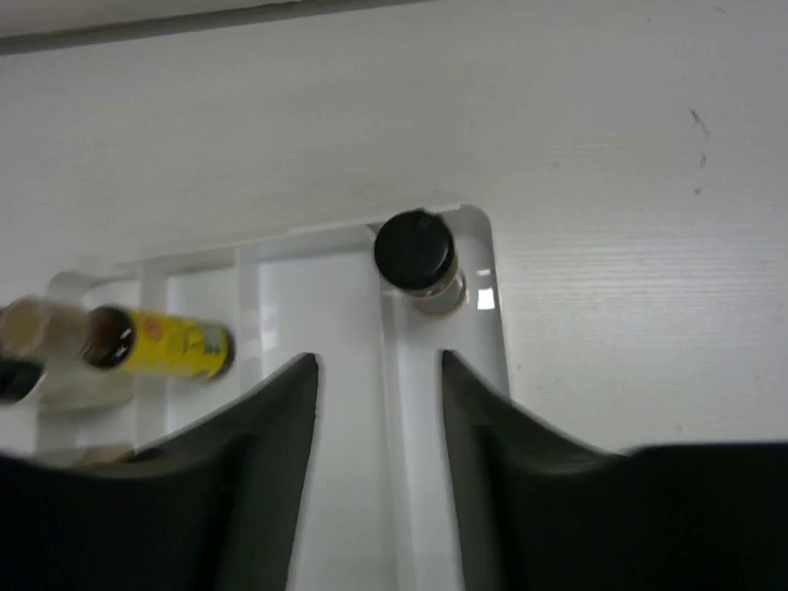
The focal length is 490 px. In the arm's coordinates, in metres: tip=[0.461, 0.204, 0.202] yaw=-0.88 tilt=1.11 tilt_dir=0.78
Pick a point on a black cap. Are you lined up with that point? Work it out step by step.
Black cap: pixel (414, 243)
Spot straight below the gripper: (440, 387)
Gap right in the image ≈ 0.001 m
Gap up in the image ≈ 0.064 m
Image right, in the arm's axes = (cos(yaw), sin(yaw)) = (cos(-0.88), sin(-0.88)) = (0.637, -0.771)
Image up, in the arm's axes = (-sin(yaw), cos(yaw)) = (0.771, 0.637)
Move = gap right * image right + gap up * image up = 0.001 * (0.637, -0.771) + 0.064 * (0.771, 0.637) = (0.050, 0.040) m
New position = tip + move = (0.461, 0.204) + (0.050, 0.040) = (0.511, 0.244) m
Length of the move = sqrt(0.050^2 + 0.040^2) = 0.064 m
Lined up (within 0.02 m)? 0.064 >= 0.02, so no
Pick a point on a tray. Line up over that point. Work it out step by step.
Tray: pixel (302, 289)
Spot straight below the gripper: (440, 387)
Gap right in the image ≈ -0.098 m
Gap up in the image ≈ 0.072 m
Image right, in the arm's axes = (cos(yaw), sin(yaw)) = (cos(-0.88), sin(-0.88)) = (0.637, -0.771)
Image up, in the arm's axes = (-sin(yaw), cos(yaw)) = (0.771, 0.637)
Move = gap right * image right + gap up * image up = -0.098 * (0.637, -0.771) + 0.072 * (0.771, 0.637) = (-0.007, 0.121) m
New position = tip + move = (0.461, 0.204) + (-0.007, 0.121) = (0.454, 0.325) m
Length of the move = sqrt((-0.007)^2 + 0.121^2) = 0.121 m
Lined up before moving (within 0.02 m)? 0.121 >= 0.02, so no
